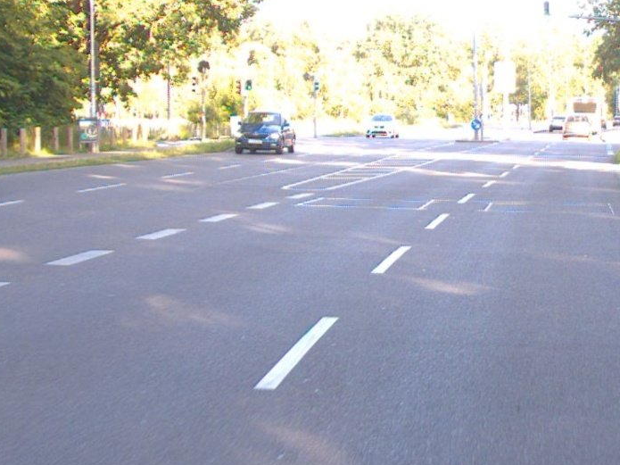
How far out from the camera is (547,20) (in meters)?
58.7

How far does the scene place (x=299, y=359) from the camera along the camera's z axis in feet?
30.4

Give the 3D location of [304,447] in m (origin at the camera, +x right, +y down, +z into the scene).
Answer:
(-0.02, 0.95, 6.86)

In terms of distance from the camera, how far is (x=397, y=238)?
1815cm

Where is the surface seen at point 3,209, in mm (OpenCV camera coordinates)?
(-4474, -353, 22145)

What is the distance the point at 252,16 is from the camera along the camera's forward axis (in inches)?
2349

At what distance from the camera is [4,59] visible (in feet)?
160

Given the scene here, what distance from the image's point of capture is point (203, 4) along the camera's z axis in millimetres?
59101

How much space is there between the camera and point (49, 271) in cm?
1405

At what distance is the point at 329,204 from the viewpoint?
2438cm

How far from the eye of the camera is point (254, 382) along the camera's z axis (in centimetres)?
851

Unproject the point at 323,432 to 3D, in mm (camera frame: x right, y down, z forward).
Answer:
(74, 934, 7231)
